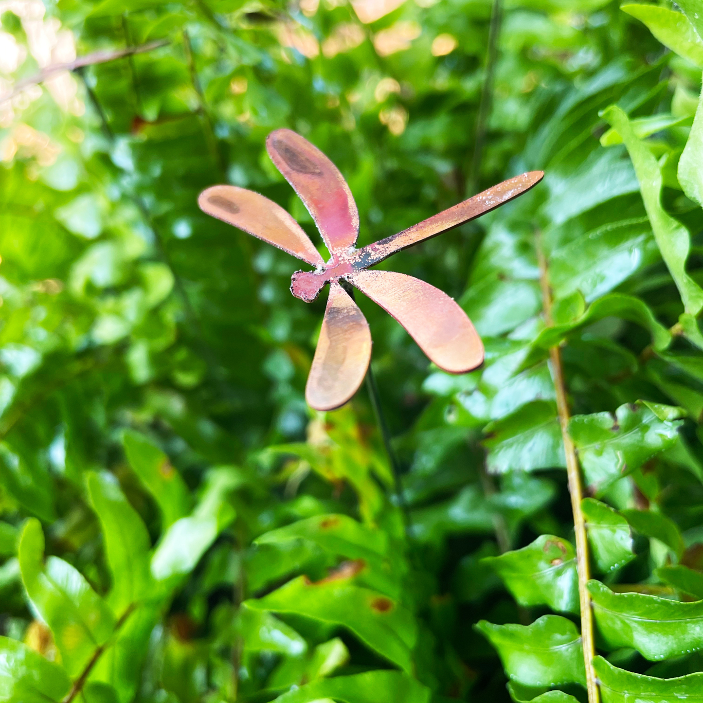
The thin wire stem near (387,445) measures 0.1 inches across.
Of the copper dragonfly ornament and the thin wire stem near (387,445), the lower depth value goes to the copper dragonfly ornament.
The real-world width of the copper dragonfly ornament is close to 2.9 inches.
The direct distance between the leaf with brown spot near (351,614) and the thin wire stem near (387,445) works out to 1.9 inches.
